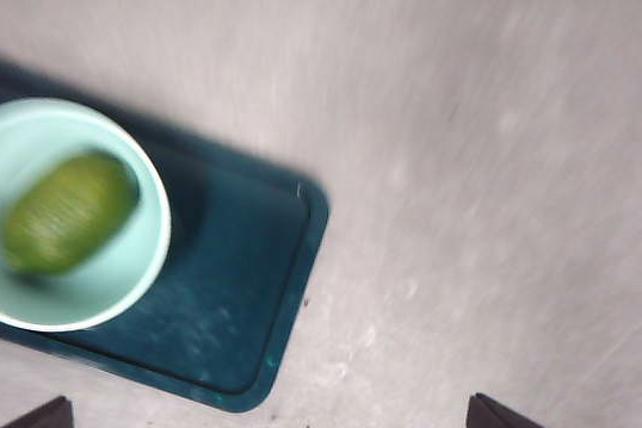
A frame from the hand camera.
Q: Moving the teal bowl near [10, 144] horizontally to reach the dark teal tray near [203, 339]: right or left?
A: Right.
Q: In the camera frame, which vertical direction should the end effector take to move toward the teal bowl near [10, 144]: up or down?
A: Up.
Q: On screen, must the teal bowl near [10, 144] move down or up to reach the dark teal tray near [203, 339]?
A: Down.
Q: Assess: does a 30 cm forward motion of the gripper take the fingertips past the dark teal tray near [203, 339]? (Y/N)
A: Y.
